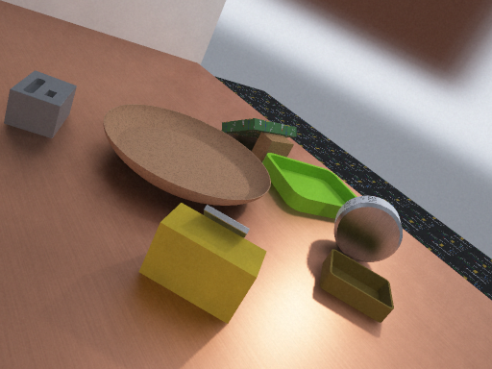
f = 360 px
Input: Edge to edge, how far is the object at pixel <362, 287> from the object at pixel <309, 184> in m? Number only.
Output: 0.109
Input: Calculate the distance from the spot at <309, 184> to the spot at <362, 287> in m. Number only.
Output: 0.249
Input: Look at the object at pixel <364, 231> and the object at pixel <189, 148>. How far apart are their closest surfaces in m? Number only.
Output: 0.097
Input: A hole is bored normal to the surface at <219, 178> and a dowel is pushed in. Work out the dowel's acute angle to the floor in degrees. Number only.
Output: 90
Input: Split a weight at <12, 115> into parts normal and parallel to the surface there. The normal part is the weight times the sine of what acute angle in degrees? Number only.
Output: 0
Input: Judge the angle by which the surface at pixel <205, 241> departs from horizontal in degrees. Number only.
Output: 1
